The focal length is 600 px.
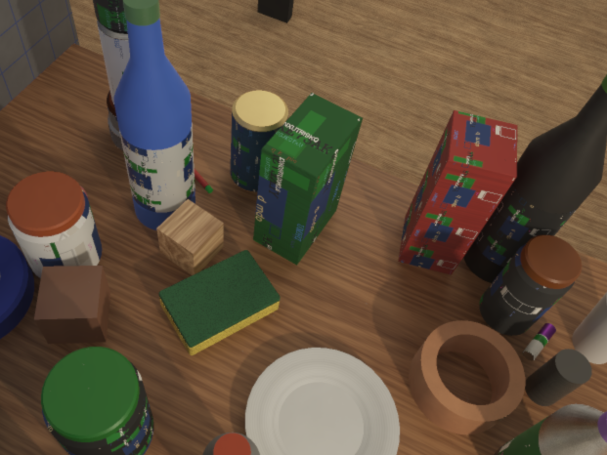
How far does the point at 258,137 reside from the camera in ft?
2.252

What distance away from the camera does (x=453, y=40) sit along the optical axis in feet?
6.651

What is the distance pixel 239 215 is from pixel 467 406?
34.6cm

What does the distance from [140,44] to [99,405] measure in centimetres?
31.1

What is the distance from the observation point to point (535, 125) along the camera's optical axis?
1842mm

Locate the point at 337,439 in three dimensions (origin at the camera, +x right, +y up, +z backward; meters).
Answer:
(0.034, -0.216, -0.609)

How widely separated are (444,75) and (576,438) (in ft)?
5.207

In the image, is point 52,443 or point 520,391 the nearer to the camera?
point 52,443

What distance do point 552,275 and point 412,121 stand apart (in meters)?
1.243

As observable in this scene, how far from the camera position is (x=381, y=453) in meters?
0.599

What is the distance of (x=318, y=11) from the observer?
2.035 metres

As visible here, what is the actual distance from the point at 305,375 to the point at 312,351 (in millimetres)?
26

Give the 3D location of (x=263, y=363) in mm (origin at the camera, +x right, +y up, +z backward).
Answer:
(-44, -148, -649)

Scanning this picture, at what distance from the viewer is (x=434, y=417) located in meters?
0.627

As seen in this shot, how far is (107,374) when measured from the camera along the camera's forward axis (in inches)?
19.49

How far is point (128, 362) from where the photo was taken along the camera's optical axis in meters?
0.504

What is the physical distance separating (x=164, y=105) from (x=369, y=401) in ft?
1.202

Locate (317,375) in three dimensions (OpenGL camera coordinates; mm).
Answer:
(14, -158, -641)

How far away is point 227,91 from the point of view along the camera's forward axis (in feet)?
5.813
